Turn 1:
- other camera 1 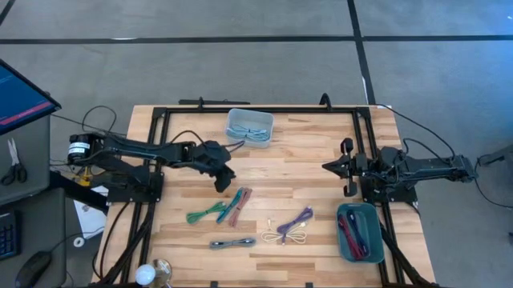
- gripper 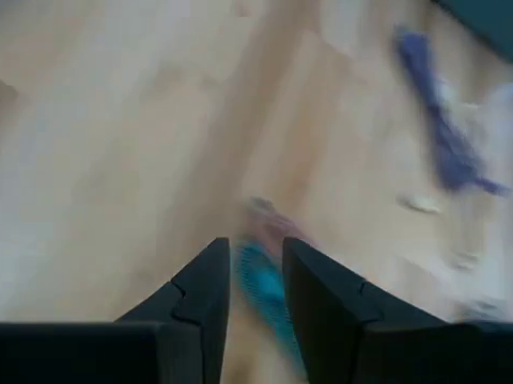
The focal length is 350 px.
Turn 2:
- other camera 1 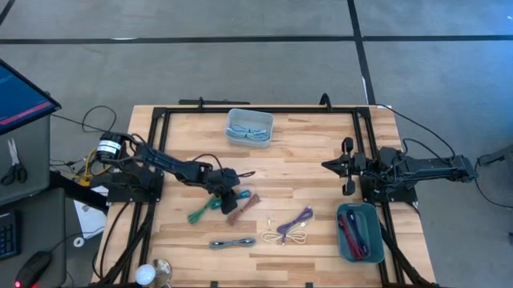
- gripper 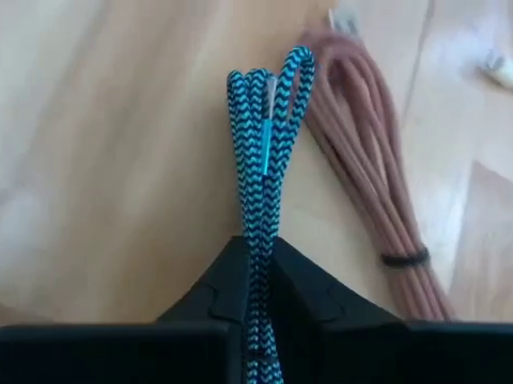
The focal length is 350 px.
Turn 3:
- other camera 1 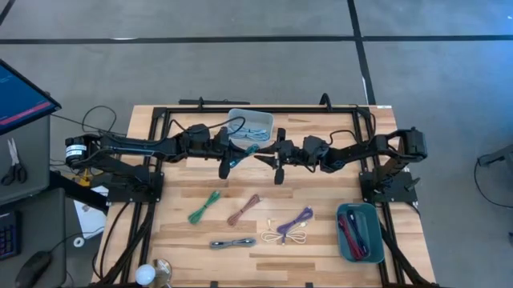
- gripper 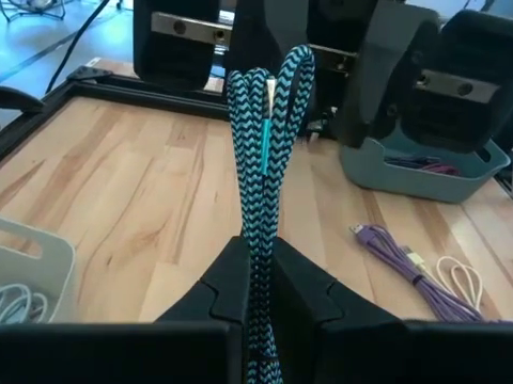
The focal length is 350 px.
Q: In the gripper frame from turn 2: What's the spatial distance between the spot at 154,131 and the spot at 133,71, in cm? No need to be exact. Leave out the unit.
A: 2
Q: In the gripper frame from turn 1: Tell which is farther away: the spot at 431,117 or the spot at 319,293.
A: spot at 431,117
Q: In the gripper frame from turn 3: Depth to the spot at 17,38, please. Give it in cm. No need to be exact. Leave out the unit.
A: 313
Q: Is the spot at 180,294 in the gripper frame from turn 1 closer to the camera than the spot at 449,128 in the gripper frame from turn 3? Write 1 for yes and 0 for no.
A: 1
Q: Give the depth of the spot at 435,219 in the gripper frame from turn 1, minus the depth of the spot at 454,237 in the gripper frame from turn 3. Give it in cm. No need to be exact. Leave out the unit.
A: -17
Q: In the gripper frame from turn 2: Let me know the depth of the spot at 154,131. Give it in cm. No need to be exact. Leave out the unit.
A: 11
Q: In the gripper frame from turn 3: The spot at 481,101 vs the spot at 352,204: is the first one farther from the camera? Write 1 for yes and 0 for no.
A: 0
